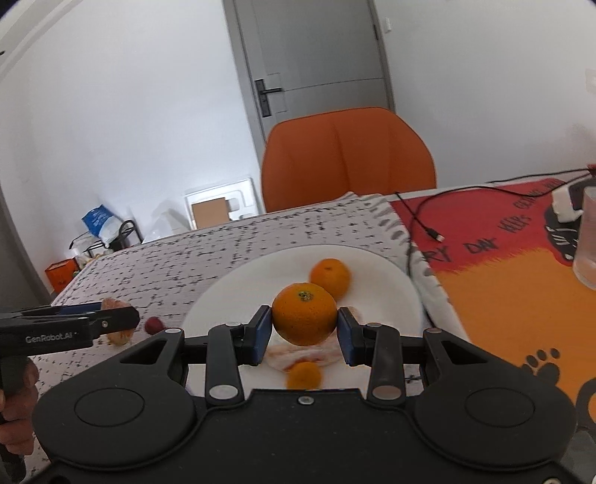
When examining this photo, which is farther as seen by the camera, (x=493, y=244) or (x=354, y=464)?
(x=493, y=244)

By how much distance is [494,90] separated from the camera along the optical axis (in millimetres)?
614

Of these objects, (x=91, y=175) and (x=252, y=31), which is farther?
(x=91, y=175)

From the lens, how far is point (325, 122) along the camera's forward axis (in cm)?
74.1

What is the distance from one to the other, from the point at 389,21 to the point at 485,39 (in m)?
0.833

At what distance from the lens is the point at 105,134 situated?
1.447 metres

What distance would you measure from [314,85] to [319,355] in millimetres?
1608

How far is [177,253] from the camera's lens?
448 mm

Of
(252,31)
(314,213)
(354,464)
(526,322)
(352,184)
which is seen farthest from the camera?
(252,31)

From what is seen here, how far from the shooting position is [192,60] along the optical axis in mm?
1307

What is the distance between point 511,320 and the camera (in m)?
0.202

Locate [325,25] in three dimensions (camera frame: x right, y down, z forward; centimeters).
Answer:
(11.0, -129.6, 125.6)

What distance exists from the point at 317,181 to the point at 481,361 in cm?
69.4

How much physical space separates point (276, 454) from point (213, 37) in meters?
1.844

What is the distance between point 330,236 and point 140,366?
13.68 inches

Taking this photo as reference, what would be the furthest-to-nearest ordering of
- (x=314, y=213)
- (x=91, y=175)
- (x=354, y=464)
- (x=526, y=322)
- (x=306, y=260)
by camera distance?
(x=91, y=175), (x=314, y=213), (x=306, y=260), (x=526, y=322), (x=354, y=464)

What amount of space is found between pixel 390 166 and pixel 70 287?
0.859m

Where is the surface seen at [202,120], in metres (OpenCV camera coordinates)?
(-0.636, -0.767, 1.500)

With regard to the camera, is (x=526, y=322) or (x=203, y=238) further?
(x=203, y=238)

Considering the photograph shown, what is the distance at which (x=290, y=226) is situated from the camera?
1.461 ft

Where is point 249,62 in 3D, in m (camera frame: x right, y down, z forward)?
(-0.333, -1.070, 1.341)

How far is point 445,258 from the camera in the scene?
0.308 metres

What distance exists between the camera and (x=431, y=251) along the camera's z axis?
325mm
